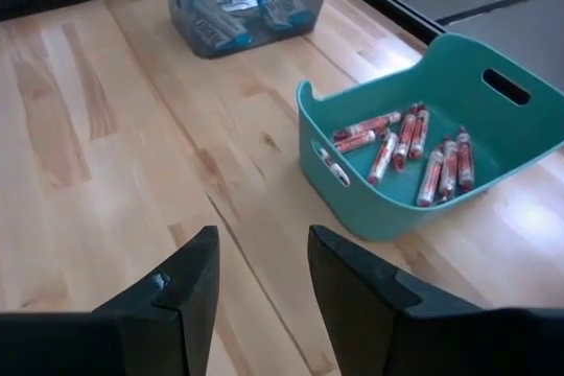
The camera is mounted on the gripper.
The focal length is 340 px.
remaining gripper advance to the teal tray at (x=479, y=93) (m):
0.24
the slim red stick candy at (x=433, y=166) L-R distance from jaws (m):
right 0.17
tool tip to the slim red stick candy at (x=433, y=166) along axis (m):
0.20
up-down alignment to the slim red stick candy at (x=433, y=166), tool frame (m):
down 0.04
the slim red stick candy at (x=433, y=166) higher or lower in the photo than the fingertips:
higher
